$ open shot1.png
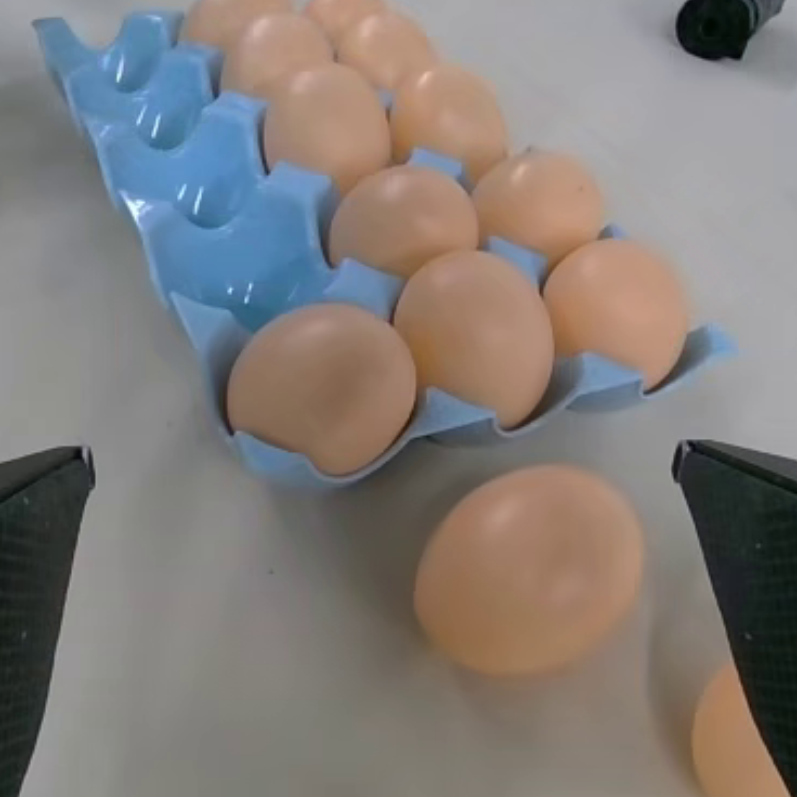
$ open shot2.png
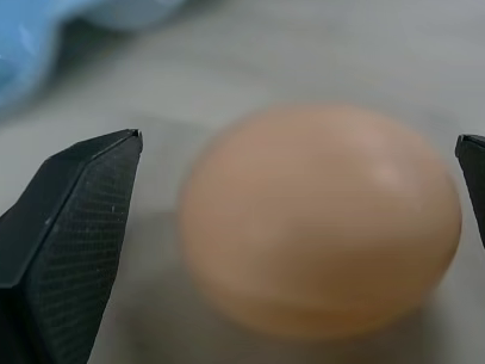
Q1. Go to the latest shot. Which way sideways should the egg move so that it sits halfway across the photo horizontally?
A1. left

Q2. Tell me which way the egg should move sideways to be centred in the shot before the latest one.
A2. left

